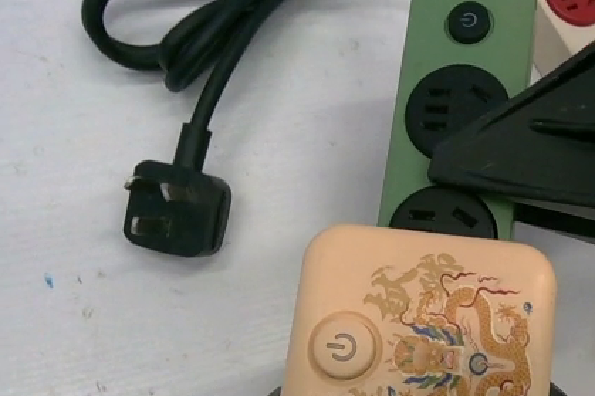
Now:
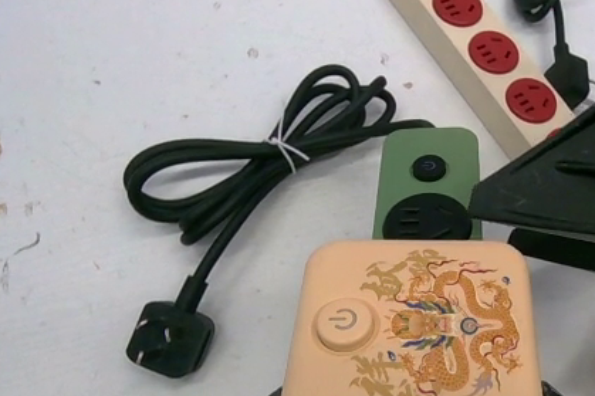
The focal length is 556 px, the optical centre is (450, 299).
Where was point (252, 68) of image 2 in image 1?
out of view
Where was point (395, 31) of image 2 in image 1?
out of view
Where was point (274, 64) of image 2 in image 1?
out of view
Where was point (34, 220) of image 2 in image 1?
out of view
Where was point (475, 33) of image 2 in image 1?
out of view
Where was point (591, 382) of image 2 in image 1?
out of view
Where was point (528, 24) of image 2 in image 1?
out of view
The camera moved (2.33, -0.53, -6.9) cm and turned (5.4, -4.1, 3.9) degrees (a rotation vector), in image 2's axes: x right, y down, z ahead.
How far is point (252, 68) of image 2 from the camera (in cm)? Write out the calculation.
Match in image 1: out of view, so can't triangulate
Depth by eye ≈ 37.2 cm
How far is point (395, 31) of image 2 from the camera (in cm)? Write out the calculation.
Match in image 1: out of view, so can't triangulate
Depth by eye ≈ 40.9 cm
